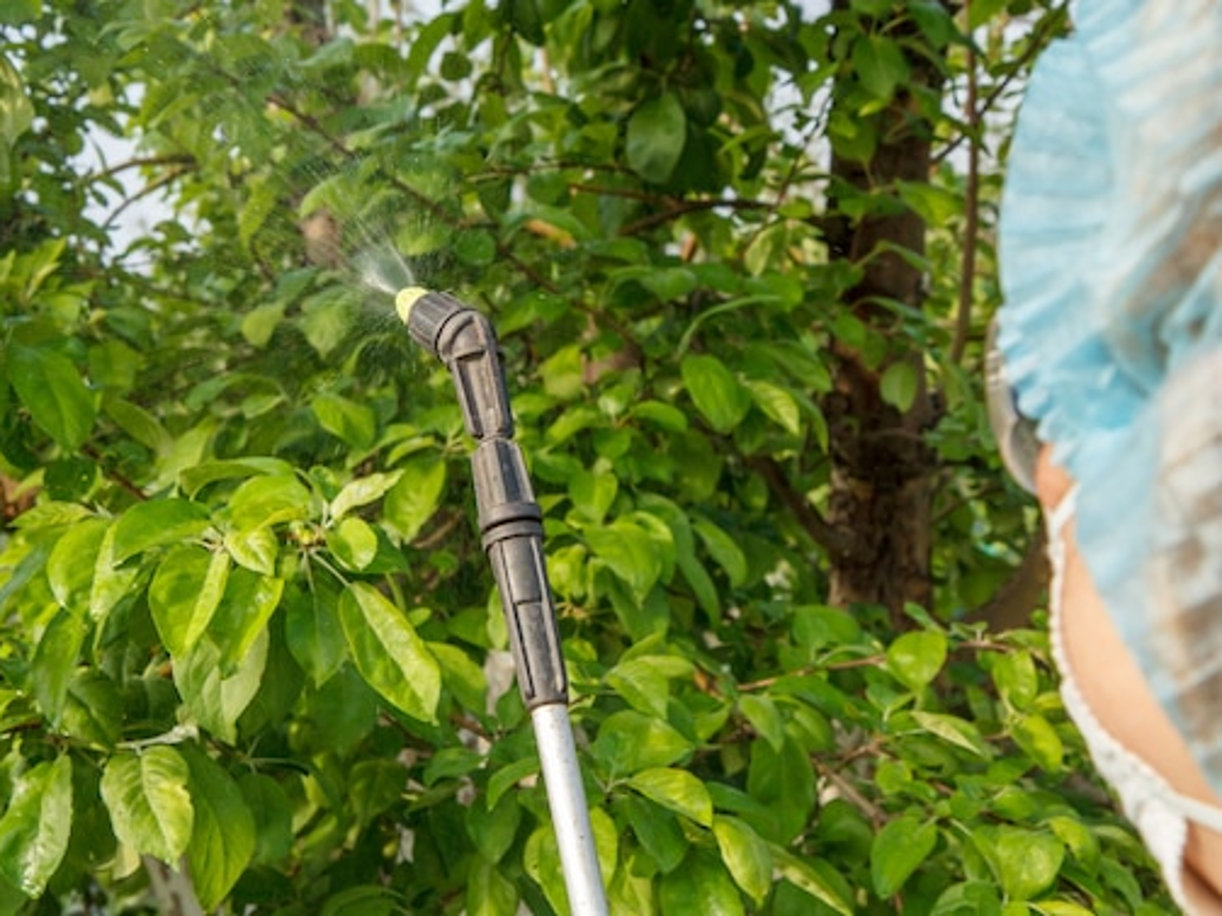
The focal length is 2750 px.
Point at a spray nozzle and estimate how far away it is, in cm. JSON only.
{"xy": [499, 482], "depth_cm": 99.4}
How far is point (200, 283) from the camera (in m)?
1.741
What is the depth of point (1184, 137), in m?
0.753
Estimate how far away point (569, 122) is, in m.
1.749
